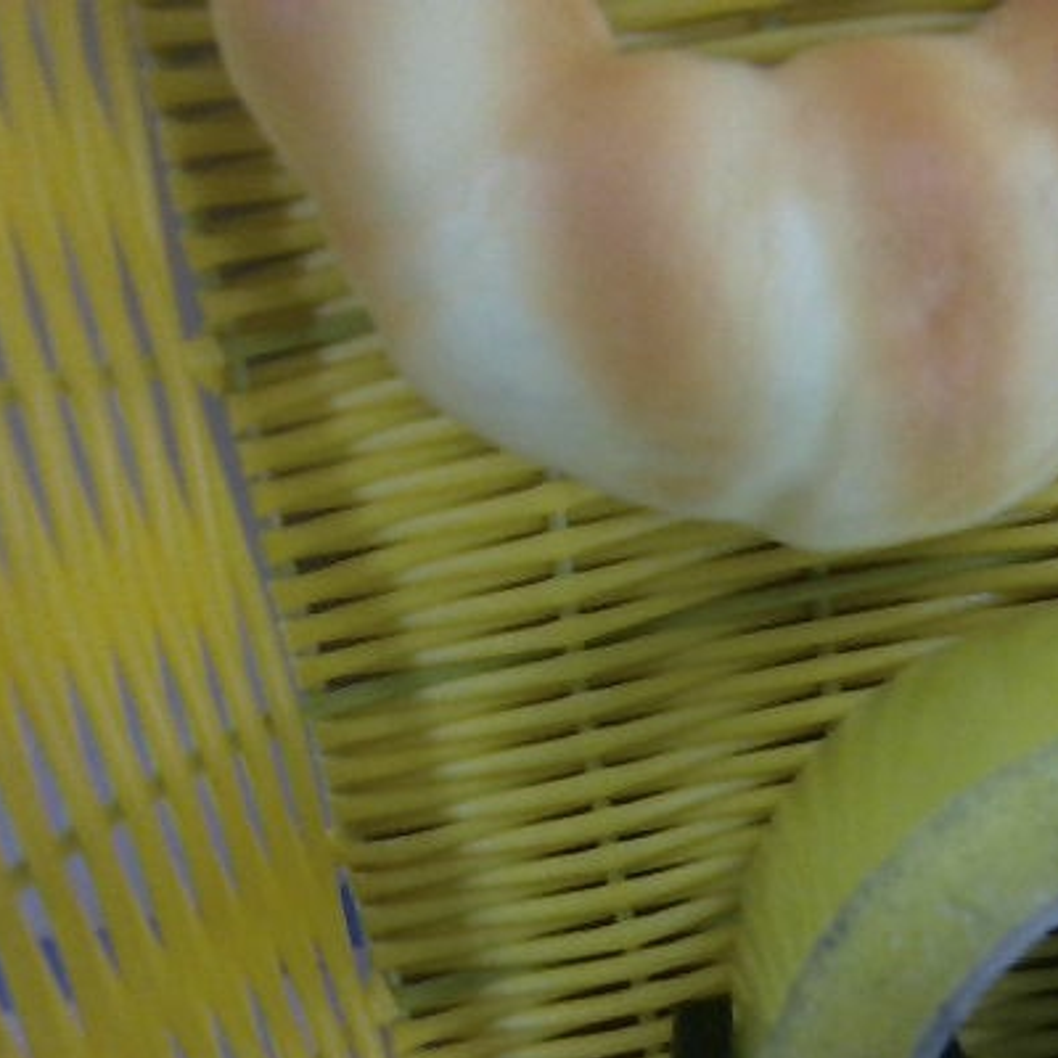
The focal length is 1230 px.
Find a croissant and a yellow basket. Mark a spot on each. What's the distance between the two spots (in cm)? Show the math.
Croissant: pixel (831, 297), depth: about 11.0 cm
Yellow basket: pixel (231, 641), depth: about 14.7 cm
Gap in the image plane: about 7.5 cm
Depth gap = 14.7 - 11.0 = 3.7 cm
Straight-line distance = sqrt(gap in the image plane^2 + depth gap^2) = sqrt(7.5^2 + 3.7^2) = 8.4 cm
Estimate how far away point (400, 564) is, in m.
0.153
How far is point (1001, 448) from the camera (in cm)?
12.0
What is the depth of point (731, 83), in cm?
11.3
